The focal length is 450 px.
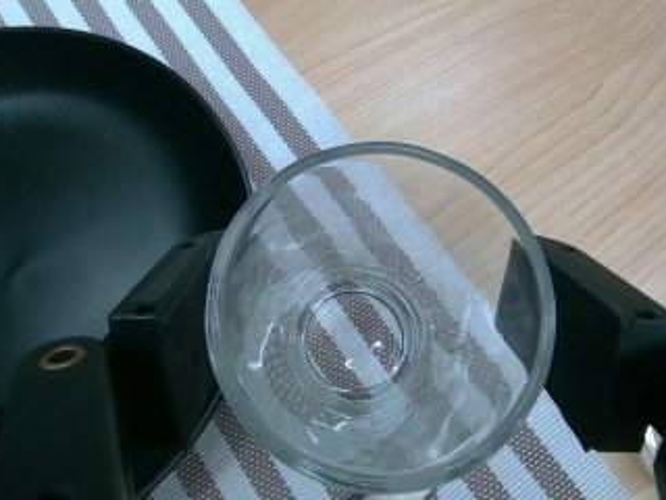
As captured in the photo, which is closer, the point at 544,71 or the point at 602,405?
the point at 602,405

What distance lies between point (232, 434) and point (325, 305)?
63 mm

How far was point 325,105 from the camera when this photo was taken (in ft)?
0.708

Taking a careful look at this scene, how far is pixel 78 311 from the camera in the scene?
0.619 feet

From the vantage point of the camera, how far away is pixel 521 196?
0.667ft

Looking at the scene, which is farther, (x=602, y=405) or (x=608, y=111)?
(x=608, y=111)

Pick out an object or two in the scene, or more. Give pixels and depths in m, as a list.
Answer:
- black plate (21,198): 0.199 m

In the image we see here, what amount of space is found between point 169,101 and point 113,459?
0.171 meters

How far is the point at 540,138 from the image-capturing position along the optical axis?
8.29 inches

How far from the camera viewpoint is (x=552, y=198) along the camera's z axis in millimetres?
203

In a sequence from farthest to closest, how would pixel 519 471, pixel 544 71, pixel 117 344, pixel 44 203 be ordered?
pixel 544 71, pixel 44 203, pixel 519 471, pixel 117 344

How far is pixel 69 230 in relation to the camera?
0.197 meters

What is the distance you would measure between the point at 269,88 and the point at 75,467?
196 mm

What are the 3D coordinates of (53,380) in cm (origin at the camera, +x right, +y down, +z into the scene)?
(-4.0, 1.9, 6.4)

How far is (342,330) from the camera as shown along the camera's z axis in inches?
7.13

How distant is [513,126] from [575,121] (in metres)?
0.030

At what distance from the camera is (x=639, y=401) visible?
7.4 centimetres

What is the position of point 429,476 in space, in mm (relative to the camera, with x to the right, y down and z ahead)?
(13, 31, 63)
